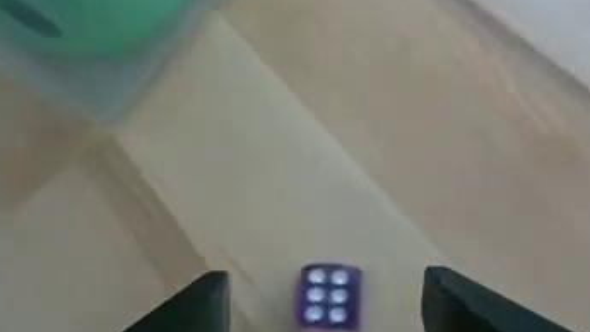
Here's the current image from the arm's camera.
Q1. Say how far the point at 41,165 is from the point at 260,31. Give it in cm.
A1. approx 7.2 cm

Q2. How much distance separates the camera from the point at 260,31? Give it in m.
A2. Approximately 0.158 m.

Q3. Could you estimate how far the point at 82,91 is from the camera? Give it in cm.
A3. Approximately 16.1 cm.

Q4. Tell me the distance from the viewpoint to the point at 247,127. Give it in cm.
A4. The point at 247,127 sits about 14.8 cm away.

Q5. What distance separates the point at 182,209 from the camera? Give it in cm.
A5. Roughly 14.3 cm.

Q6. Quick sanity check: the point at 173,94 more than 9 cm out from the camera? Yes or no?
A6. Yes.

